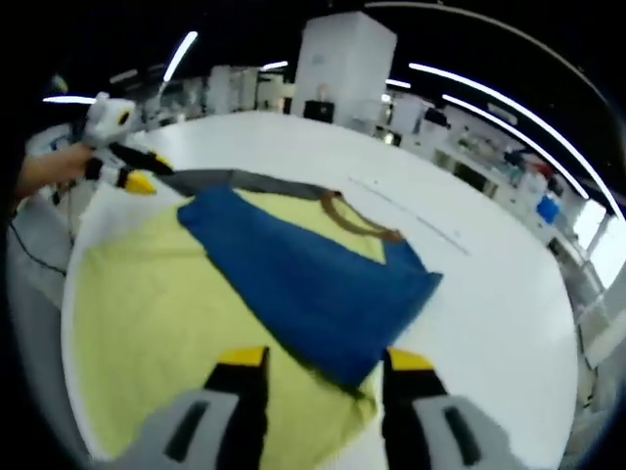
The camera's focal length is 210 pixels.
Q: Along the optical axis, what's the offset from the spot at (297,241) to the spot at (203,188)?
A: 77 mm
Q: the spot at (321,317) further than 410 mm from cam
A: Nope
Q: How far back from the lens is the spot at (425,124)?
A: 1702 mm
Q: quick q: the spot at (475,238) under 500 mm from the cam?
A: Yep
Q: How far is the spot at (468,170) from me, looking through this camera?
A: 2254 mm
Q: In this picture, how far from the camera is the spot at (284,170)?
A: 400 mm
